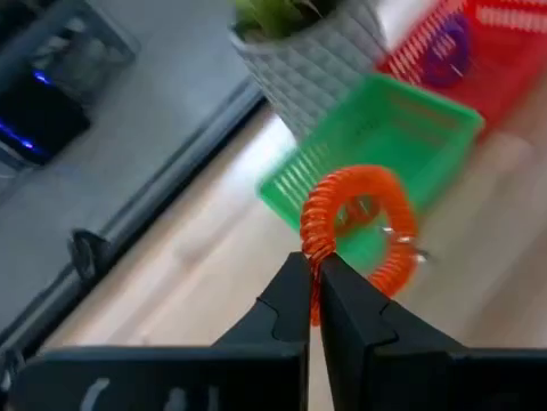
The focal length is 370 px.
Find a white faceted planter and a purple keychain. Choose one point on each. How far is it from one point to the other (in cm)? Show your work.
White faceted planter: at (308, 67), depth ≈ 31.5 cm
Purple keychain: at (445, 69), depth ≈ 35.8 cm
Offset in the image plane ≈ 13.7 cm
Depth offset = 35.8 − 31.5 = 4.3 cm
Total distance = √(offset in the image plane² + depth offset²) = √(13.7² + 4.3²) = 14.4 cm
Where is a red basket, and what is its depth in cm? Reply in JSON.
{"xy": [515, 27], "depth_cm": 35.5}
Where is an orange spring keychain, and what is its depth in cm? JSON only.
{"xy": [358, 182], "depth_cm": 12.1}
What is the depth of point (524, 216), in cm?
28.0
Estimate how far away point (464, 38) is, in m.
0.36
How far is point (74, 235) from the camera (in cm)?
45.3
